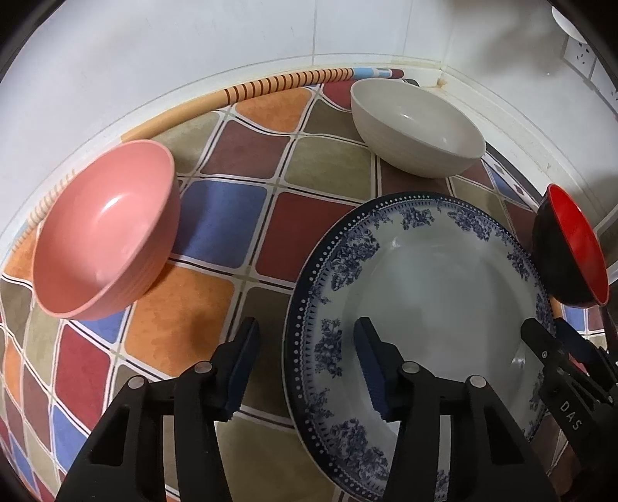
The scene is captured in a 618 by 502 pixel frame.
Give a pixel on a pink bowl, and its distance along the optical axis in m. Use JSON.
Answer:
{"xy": [104, 234], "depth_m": 0.122}

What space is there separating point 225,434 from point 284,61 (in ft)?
1.049

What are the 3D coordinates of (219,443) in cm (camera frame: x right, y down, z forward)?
(-4.4, 9.2, 8.9)

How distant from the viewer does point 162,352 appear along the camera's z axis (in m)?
0.109

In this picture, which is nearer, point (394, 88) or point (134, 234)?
point (134, 234)

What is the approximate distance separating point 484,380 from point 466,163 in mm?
145

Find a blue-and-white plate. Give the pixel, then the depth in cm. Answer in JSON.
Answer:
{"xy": [432, 308], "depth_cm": 12.5}

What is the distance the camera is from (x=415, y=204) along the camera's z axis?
147 mm

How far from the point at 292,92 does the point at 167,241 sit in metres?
0.196

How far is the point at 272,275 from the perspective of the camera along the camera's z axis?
13.4cm

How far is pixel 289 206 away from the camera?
15.6cm

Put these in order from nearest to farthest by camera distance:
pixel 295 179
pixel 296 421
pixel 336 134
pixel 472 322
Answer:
pixel 296 421
pixel 472 322
pixel 295 179
pixel 336 134

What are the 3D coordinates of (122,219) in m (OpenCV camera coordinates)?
(-0.128, -0.030, 0.127)

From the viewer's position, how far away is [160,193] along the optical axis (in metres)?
0.120

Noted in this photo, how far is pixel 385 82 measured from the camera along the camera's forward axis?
171mm

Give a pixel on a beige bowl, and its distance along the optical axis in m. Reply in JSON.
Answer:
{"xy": [416, 127], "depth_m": 0.188}

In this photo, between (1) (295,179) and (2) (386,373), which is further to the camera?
(1) (295,179)

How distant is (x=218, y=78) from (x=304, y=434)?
0.910 feet

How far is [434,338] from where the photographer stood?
11.6 centimetres

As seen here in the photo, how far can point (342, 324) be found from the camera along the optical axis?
0.374ft
